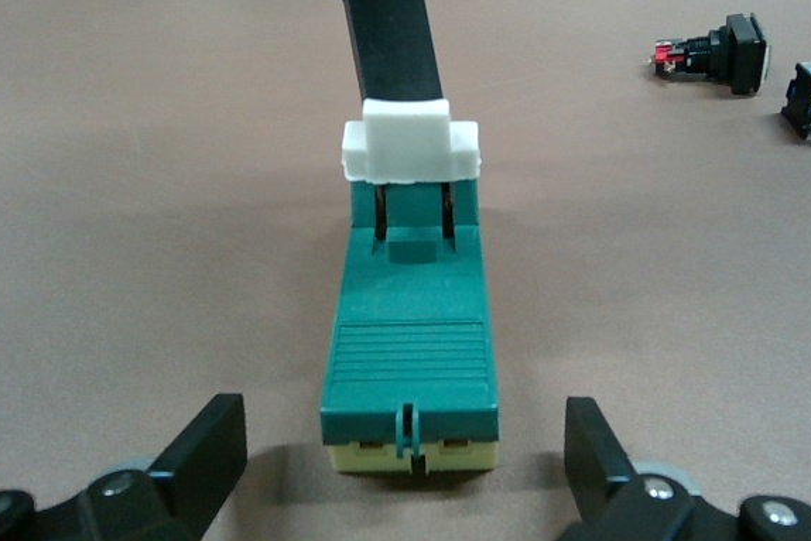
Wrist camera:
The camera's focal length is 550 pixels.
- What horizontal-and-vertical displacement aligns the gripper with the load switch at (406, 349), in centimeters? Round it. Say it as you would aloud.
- Right: zero centimetres / up: three centimetres
